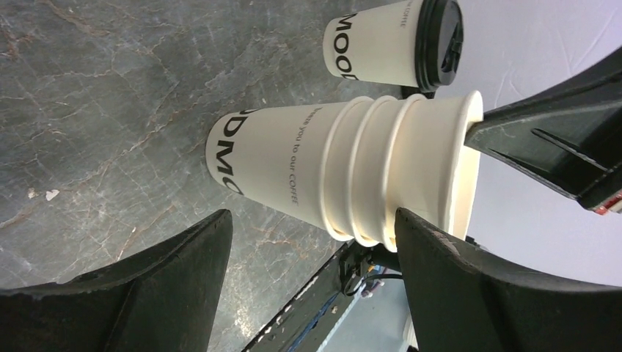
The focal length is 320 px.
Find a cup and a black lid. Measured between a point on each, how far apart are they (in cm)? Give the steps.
Cup: pixel (392, 44), depth ≈ 28.3 cm
Black lid: pixel (439, 37), depth ≈ 26.5 cm
Offset across the image ≈ 3.6 cm
Depth offset = 28.3 - 26.5 = 1.8 cm
Total distance = √(offset across the image² + depth offset²) = √(3.6² + 1.8²) = 4.0 cm
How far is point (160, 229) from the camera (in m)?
0.212
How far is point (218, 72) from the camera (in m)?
0.229
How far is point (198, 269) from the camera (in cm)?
10.6
